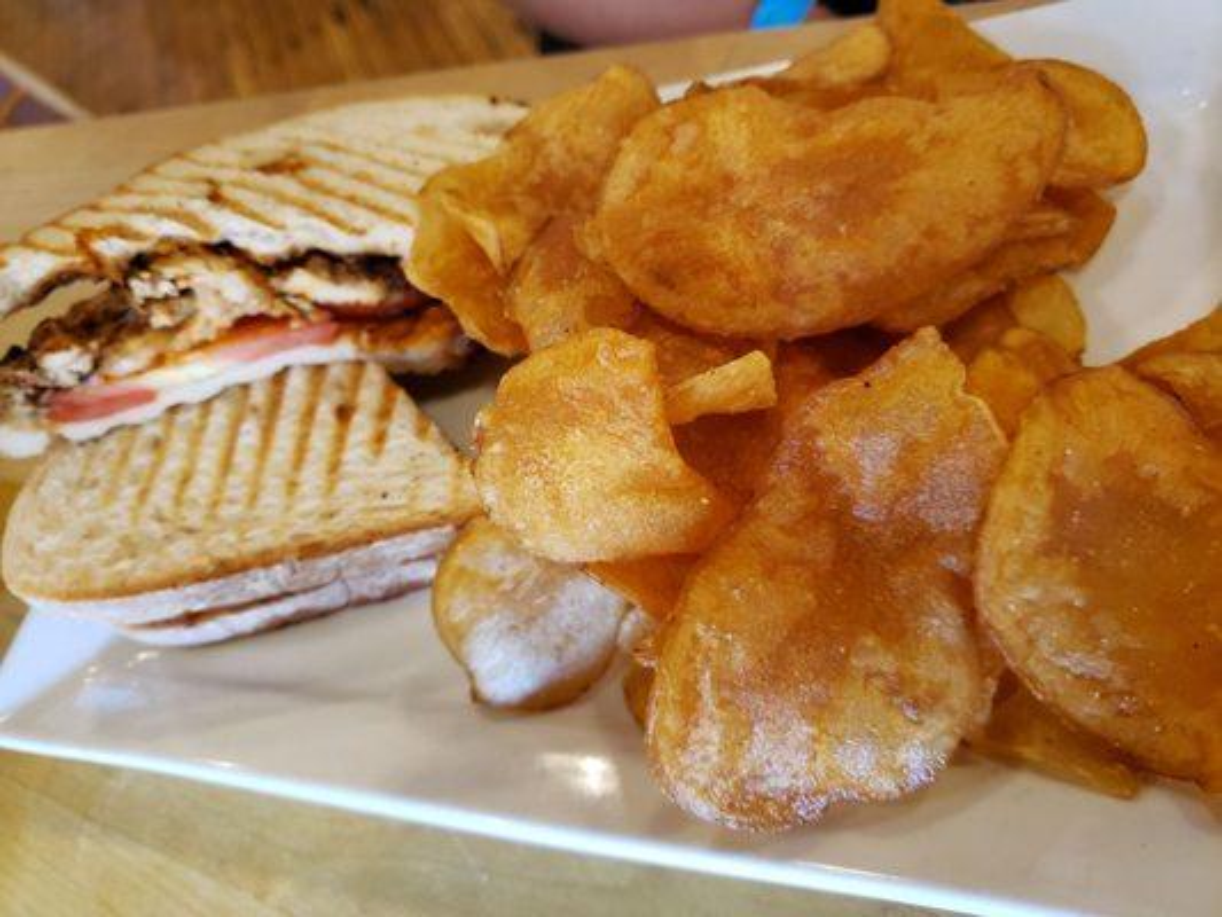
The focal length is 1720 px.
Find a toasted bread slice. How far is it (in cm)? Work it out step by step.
Pixel: (285, 606)
Endpoints: (124, 636), (436, 569)
Span in pixels = sqrt((436 - 124)**2 + (636 - 569)**2) = 319 px
Physical span ~ 6.2 cm
Depth = focal length * physical span / span in pixels = 1720 * 6.2 / 319 = 33.4 cm
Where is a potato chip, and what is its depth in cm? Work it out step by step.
Pixel: (835, 608)
Endpoints: (734, 824), (950, 356)
Span in pixels = sqrt((950 - 734)**2 + (824 - 356)**2) = 515 px
Physical span ~ 7.8 cm
Depth = focal length * physical span / span in pixels = 1720 * 7.8 / 515 = 26.1 cm
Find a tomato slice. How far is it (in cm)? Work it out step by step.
Pixel: (200, 358)
Endpoints: (47, 416), (335, 322)
Span in pixels = sqrt((335 - 47)**2 + (416 - 322)**2) = 303 px
Physical span ~ 6.6 cm
Depth = focal length * physical span / span in pixels = 1720 * 6.6 / 303 = 37.5 cm
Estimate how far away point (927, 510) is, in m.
0.265
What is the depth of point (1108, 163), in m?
0.304
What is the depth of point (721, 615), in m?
0.260
